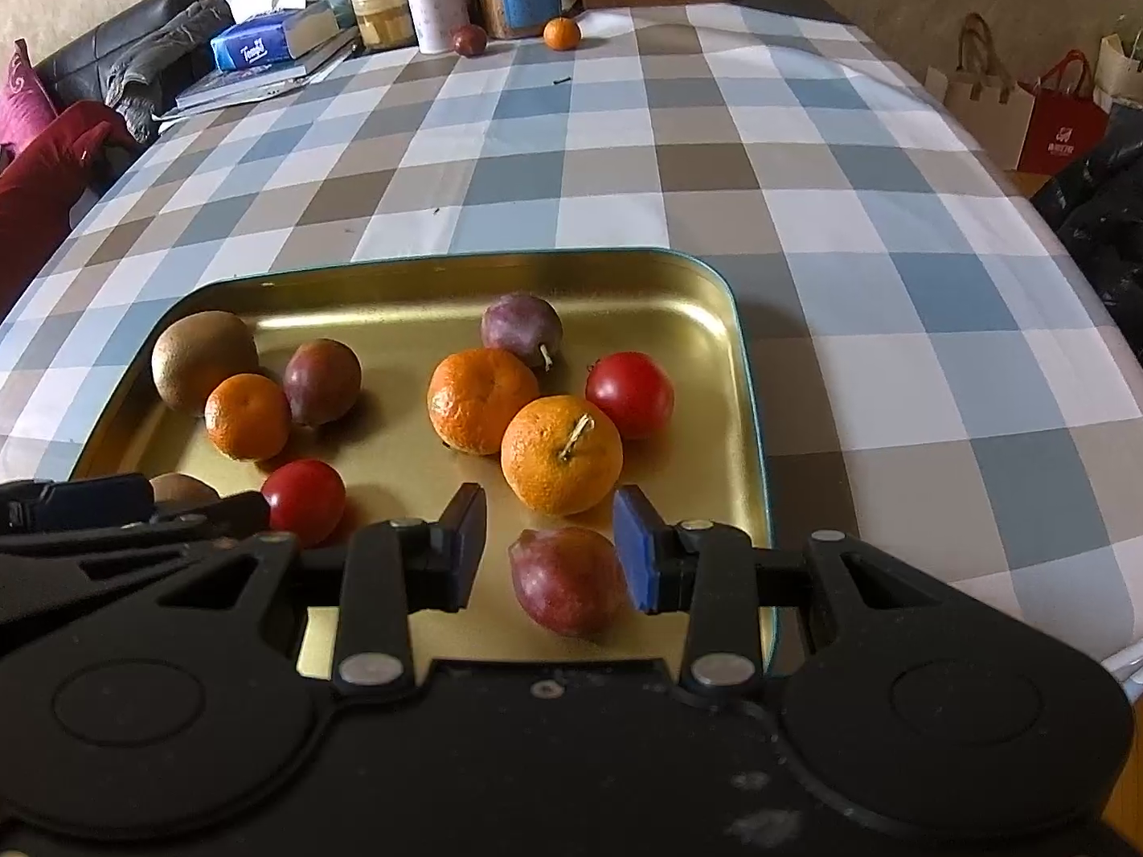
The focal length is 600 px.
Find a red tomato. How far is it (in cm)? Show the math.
Pixel: (631, 387)
Endpoints: (601, 359), (663, 426)
Apparent size = √((663 - 601)² + (426 - 359)²) = 91 px
Actual size ≈ 3.5 cm
Depth = focal length × actual size / apparent size = 600 × 3.5 / 91 = 23.1 cm
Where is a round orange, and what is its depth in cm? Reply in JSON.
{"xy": [247, 409], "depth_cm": 23.7}
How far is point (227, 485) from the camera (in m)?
0.247
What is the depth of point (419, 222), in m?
0.371
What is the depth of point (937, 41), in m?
1.425
